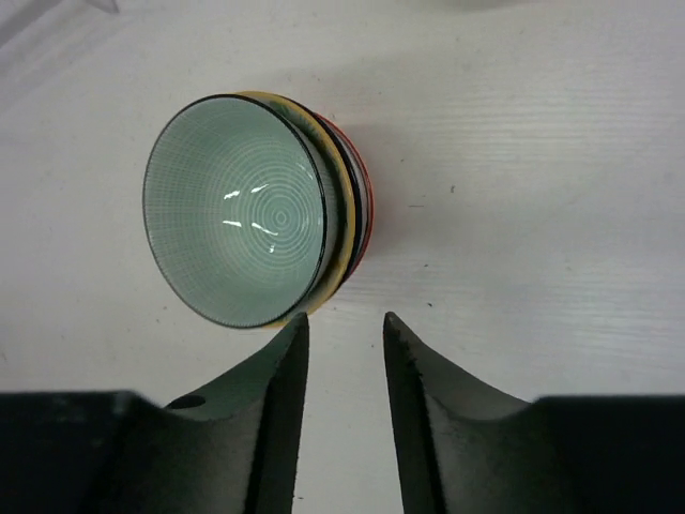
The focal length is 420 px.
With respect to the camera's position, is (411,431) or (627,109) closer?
(411,431)

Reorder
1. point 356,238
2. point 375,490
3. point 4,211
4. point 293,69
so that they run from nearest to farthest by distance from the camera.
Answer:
1. point 356,238
2. point 293,69
3. point 375,490
4. point 4,211

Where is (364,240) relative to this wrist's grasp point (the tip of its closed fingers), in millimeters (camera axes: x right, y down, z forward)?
(9, -30, 77)

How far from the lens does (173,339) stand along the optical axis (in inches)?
14.13

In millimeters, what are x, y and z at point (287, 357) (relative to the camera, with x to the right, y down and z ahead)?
(-18, 27, 120)

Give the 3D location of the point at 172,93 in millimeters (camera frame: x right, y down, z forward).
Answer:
(-135, -129, 316)

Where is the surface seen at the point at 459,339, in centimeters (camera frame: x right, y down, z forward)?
(7.2, 5.0, 27.7)

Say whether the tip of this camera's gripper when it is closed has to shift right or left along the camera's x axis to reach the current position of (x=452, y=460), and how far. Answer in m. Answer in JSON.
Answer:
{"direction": "right", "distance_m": 0.020}

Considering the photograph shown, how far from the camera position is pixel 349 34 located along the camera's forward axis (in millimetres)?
266

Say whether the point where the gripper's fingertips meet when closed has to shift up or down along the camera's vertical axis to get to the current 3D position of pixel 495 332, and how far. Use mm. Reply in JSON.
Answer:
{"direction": "down", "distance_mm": 26}

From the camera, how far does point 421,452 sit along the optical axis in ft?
0.350

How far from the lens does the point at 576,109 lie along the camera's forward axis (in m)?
0.232

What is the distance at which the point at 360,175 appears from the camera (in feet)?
0.689

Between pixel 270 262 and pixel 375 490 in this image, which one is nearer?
pixel 270 262

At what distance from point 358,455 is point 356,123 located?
24.1cm

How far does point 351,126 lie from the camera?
276 millimetres

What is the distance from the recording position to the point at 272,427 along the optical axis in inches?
4.02

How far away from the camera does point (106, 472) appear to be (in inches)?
1.71

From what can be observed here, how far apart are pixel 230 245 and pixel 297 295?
69mm

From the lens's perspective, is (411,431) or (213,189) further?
(213,189)

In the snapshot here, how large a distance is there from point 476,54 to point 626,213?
0.409 feet

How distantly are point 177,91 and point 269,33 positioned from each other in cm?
8.6

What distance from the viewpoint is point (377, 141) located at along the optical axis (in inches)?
10.71

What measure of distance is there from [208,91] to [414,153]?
6.32 inches

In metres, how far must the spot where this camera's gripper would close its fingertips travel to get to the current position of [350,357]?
0.164

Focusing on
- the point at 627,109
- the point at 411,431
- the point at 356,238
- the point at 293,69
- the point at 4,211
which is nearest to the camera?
the point at 411,431

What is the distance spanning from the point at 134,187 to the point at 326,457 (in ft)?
0.879
